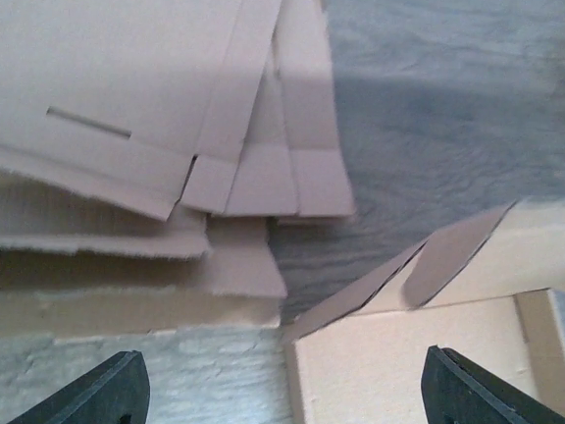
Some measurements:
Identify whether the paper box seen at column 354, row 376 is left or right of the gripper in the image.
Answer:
right
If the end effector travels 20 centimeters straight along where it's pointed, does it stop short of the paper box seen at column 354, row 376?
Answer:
no
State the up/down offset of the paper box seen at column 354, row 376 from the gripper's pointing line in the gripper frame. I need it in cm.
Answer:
down by 12.4
